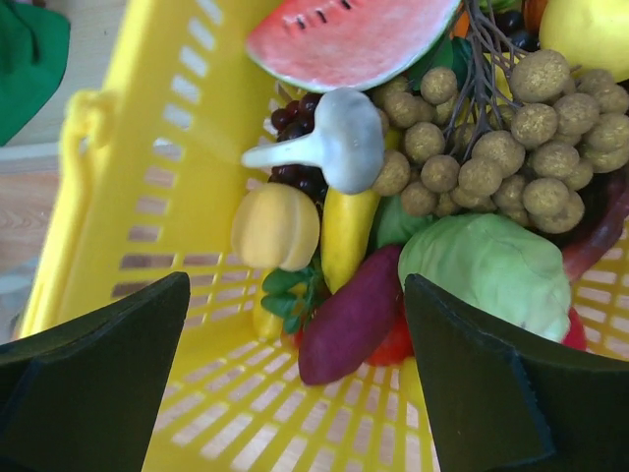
> Is it the case that the watermelon slice at 344,40 is closer to the camera than the yellow banana at 346,237? (yes/no)
yes
> What's the range from the camera to the spot at pixel 136,368?
4.1 inches or so.
> The pale yellow round fruit at 276,226 is how far from the camera?
Its depth is about 9.8 inches.
> Need depth of the white garlic bulb at 339,138 from the camera.
Roughly 8.7 inches from the viewpoint.
> From where the camera sits, does the spot at pixel 466,439 lie nearer than the dark purple fruit at 349,329? (yes/no)
yes
> Which is the more distant of the spot at pixel 588,440 and the green cabbage at 491,266?
Farther: the green cabbage at 491,266
> Which is the more faraway one, the spot at pixel 536,124 or the spot at pixel 612,355?
The spot at pixel 612,355 is the farther one.
